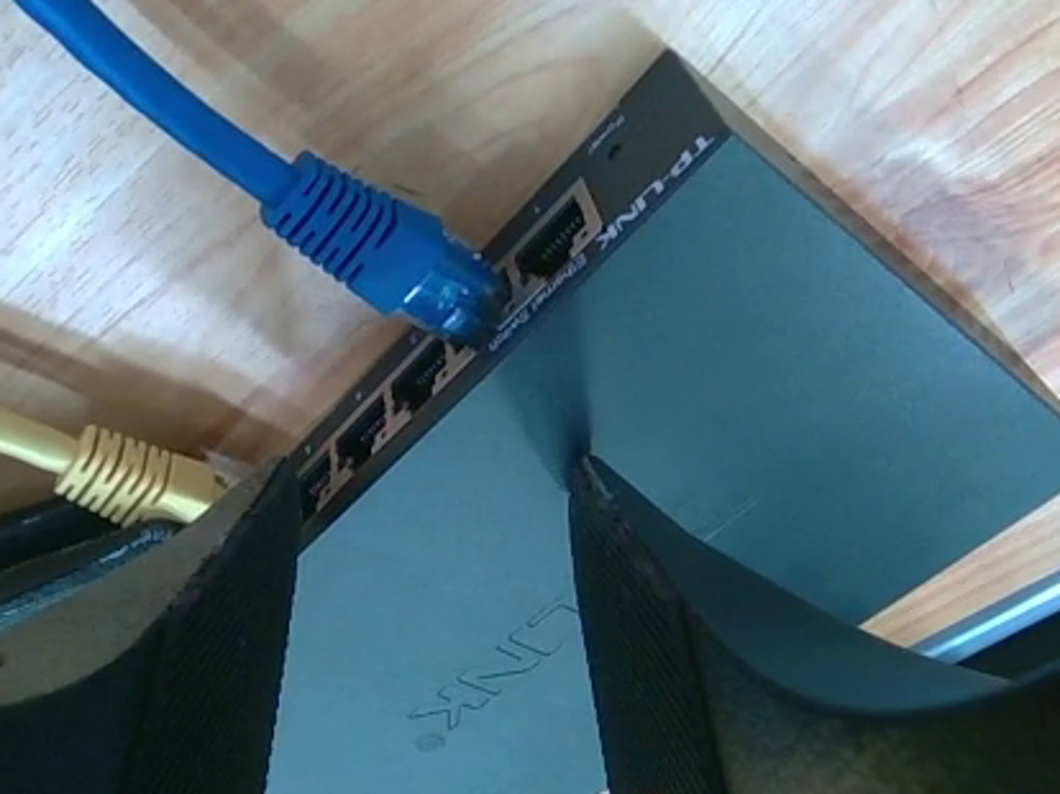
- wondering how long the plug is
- 34 millimeters
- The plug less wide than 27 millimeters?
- yes
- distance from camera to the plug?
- 129 millimeters
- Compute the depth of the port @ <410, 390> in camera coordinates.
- 149 millimeters
